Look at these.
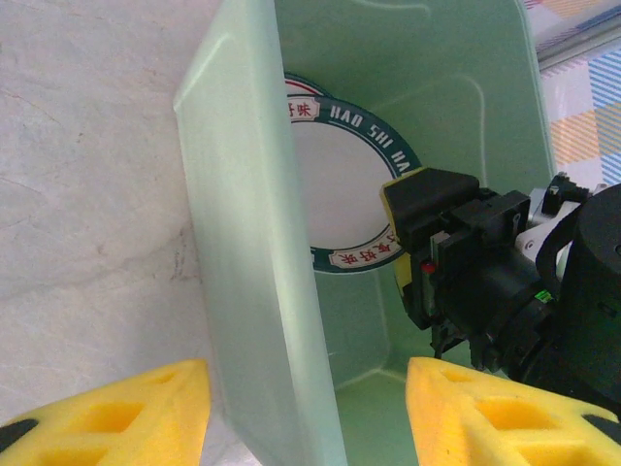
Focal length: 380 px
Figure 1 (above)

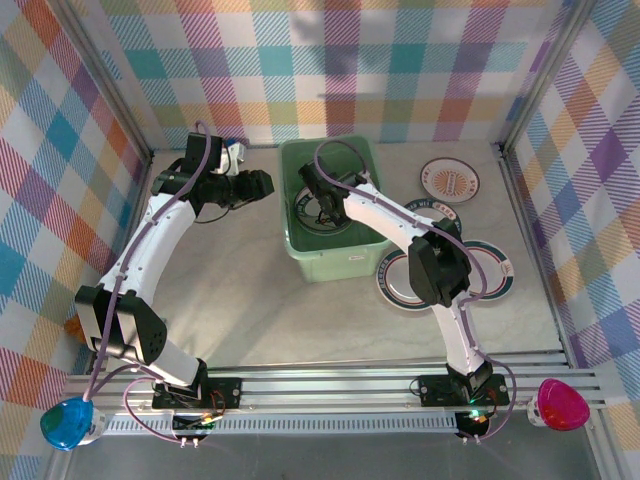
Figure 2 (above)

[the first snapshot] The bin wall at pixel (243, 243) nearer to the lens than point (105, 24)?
yes
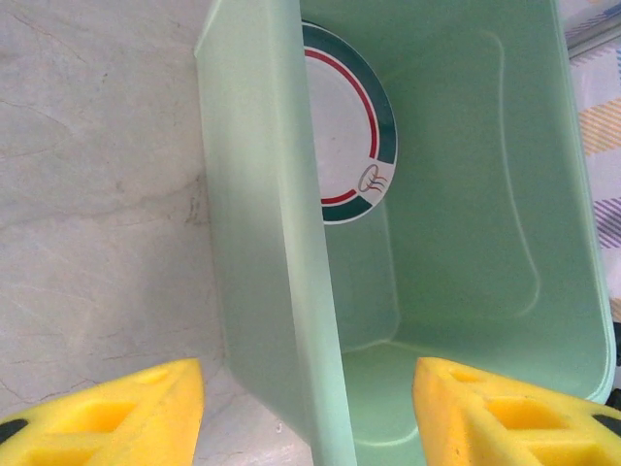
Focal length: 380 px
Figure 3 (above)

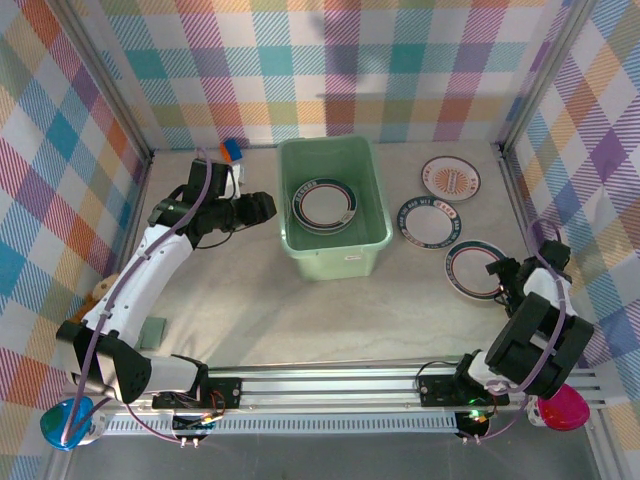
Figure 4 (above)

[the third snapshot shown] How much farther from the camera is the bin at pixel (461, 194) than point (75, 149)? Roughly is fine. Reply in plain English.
My estimate is 8 cm.
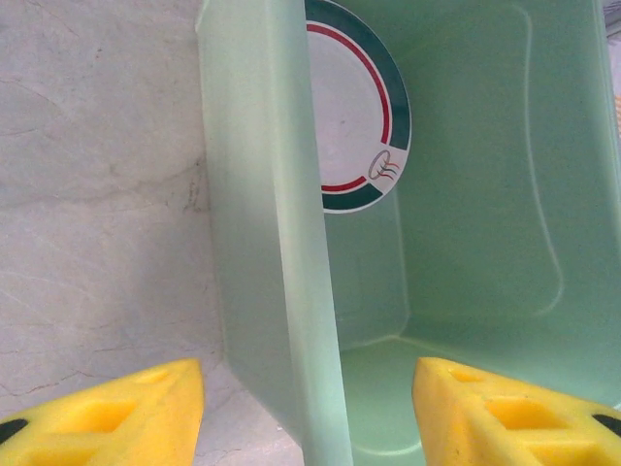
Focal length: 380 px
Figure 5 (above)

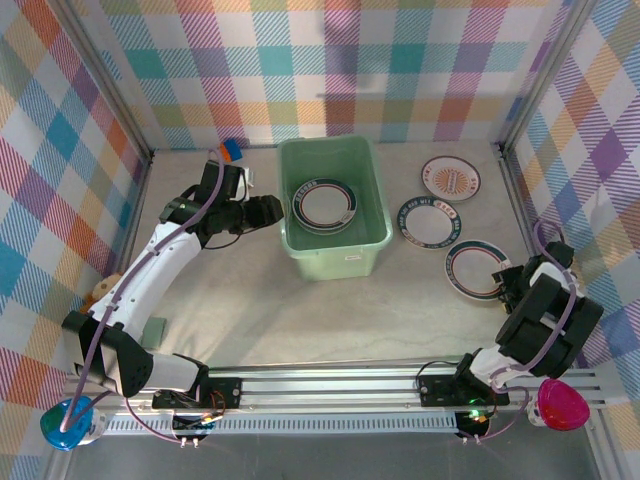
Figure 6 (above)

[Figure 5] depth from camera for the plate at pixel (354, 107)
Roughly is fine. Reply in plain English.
The depth is 34 cm.
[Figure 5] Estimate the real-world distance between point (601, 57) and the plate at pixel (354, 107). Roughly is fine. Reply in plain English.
Close to 18 cm.
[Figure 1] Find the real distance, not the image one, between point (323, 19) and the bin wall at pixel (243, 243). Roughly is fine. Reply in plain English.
Looks like 18 cm.
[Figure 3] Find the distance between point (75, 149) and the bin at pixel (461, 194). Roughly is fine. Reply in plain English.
approx 33 cm
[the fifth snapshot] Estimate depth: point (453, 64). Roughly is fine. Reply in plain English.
It's 34 cm away.
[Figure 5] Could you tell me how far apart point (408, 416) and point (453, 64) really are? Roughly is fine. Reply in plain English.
I get 30 cm.
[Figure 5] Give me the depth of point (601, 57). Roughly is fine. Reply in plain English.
It's 25 cm away.
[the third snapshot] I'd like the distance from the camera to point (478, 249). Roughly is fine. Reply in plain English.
Roughly 34 cm.
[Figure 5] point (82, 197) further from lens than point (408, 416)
yes
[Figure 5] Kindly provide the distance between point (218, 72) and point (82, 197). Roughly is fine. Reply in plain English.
Looks like 13 cm.
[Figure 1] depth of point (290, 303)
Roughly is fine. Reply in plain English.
About 15 cm.
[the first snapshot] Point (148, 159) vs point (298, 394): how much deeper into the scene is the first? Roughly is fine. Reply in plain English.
I'd say 16 cm.
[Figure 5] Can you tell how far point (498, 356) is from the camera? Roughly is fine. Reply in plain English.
30 cm, roughly.
